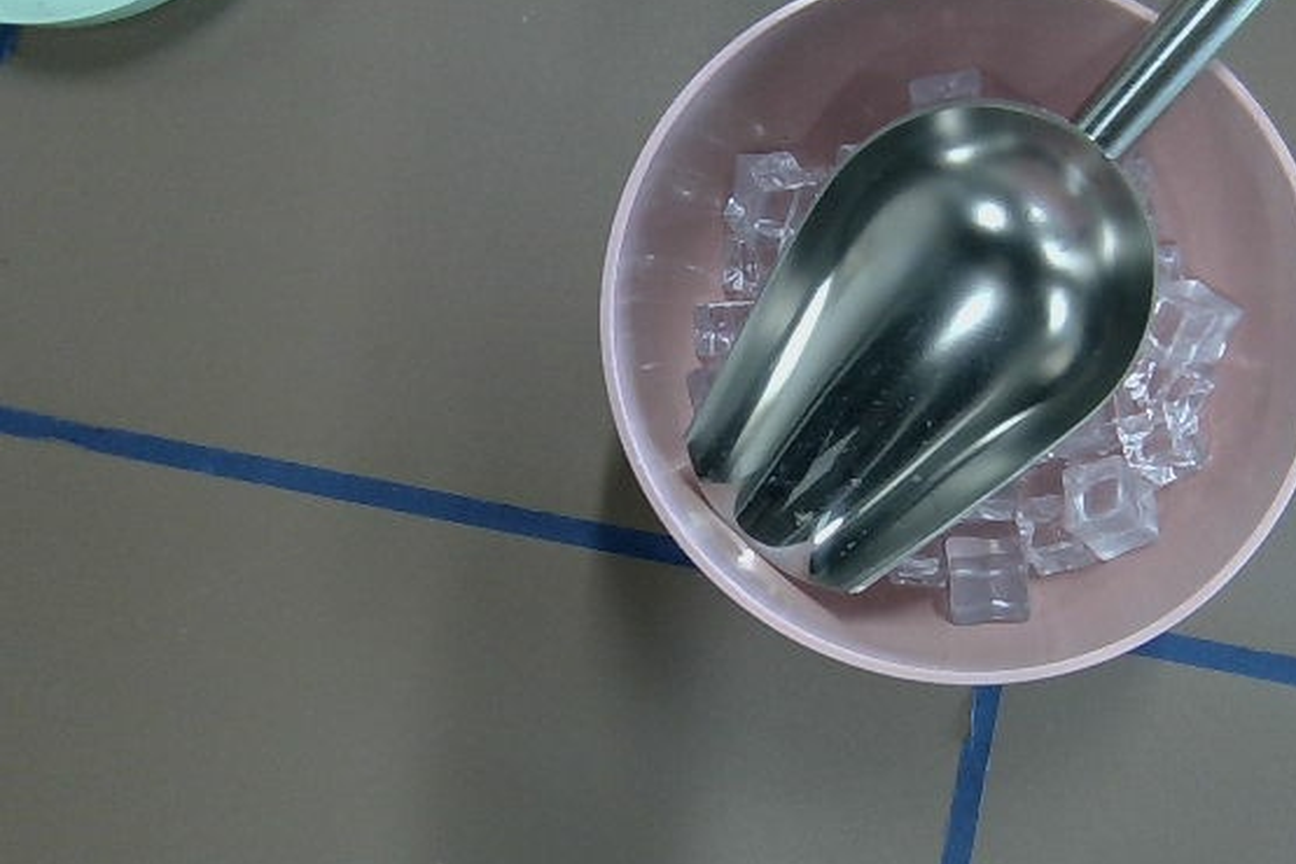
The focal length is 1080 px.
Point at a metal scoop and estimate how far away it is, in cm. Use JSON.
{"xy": [935, 349], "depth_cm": 30.9}
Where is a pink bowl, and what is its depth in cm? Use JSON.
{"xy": [704, 138], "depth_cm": 32.1}
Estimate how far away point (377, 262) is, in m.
0.40
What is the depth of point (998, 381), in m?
0.31
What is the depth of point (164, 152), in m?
0.40
